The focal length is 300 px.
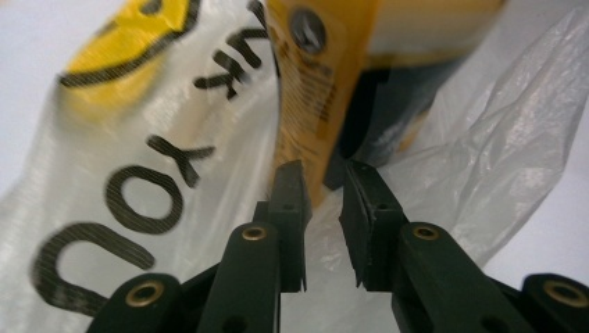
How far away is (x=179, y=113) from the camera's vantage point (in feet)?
0.662

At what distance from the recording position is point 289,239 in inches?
2.87

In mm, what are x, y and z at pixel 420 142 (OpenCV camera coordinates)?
(83, -16, 198)

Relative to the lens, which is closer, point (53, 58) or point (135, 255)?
point (135, 255)

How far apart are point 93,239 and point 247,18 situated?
0.201m

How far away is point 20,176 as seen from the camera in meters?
0.169

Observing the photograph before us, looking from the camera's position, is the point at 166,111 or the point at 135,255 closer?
the point at 135,255

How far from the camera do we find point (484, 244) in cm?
16.7

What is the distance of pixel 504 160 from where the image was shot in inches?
7.46

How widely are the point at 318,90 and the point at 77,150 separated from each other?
0.562 feet

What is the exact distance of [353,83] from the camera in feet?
0.243

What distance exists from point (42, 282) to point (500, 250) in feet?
0.773

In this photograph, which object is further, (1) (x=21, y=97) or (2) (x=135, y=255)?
(1) (x=21, y=97)

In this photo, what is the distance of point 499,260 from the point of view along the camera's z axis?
0.535 ft

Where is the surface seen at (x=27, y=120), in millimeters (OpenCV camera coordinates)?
(-170, -30, 190)

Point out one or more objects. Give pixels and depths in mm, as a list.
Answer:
- bottle [313,77]: 78 mm
- bag [140,172]: 178 mm

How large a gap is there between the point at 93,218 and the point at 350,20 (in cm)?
16.6

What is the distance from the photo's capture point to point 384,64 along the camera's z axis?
69 millimetres
